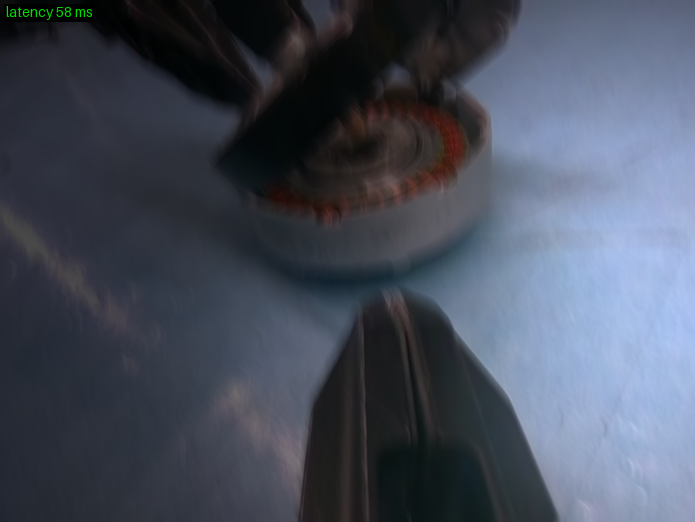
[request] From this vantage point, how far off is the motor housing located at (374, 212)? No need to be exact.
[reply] 13 cm
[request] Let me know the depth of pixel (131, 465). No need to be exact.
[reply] 12 cm
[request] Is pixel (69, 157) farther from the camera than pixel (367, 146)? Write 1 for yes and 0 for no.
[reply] 1
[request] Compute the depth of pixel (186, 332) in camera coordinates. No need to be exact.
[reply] 15 cm
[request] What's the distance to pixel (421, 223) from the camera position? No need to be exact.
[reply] 13 cm
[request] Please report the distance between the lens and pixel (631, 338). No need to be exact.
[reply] 12 cm
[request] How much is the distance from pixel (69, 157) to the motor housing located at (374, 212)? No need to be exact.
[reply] 28 cm
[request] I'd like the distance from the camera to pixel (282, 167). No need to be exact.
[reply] 12 cm
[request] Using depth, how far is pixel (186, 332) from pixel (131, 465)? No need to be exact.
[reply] 5 cm
